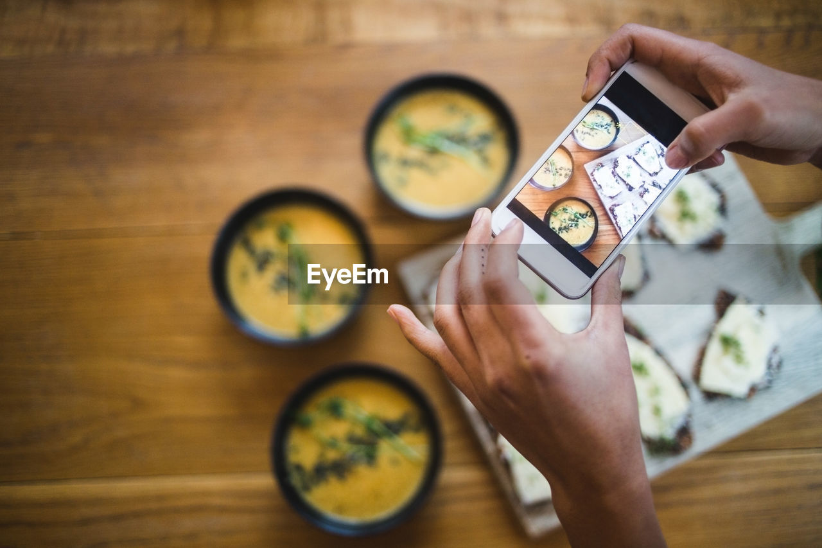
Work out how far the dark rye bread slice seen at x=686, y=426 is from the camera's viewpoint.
0.502m.
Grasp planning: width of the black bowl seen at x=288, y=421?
0.127m.
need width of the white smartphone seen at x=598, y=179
0.072m.
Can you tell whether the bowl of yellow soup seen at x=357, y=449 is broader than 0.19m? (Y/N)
N.
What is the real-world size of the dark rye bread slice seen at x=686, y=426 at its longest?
0.108m.
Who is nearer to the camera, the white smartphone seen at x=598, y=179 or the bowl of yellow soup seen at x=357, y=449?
The white smartphone.
